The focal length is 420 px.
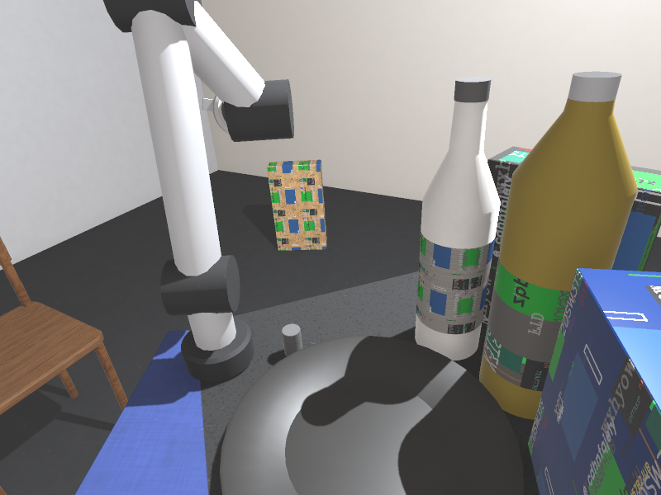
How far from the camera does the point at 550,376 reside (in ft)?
1.097

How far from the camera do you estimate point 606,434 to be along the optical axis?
0.780 ft

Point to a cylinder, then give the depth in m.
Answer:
(292, 338), 0.485 m

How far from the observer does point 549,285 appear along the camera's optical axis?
0.337 meters

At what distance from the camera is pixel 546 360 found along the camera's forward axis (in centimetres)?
37.2

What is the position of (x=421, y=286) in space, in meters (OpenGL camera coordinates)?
(0.102, -0.044, -0.465)

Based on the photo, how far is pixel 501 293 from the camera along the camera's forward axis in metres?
0.378

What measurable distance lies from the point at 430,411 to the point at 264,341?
0.219 m

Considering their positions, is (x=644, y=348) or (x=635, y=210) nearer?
(x=644, y=348)

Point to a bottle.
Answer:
(458, 232)

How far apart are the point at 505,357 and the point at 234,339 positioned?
292 mm

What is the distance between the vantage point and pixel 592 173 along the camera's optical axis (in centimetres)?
29.5

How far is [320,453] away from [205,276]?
8.05 inches

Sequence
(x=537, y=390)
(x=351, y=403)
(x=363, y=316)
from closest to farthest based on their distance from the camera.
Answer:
(x=537, y=390) → (x=351, y=403) → (x=363, y=316)

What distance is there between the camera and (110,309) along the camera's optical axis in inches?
85.51

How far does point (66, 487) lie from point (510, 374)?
1.538 meters

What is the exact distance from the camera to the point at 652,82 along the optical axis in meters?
2.184

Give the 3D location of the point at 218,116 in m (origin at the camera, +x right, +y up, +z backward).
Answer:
(-0.151, 0.177, -0.563)

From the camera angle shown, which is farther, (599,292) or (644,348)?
(599,292)
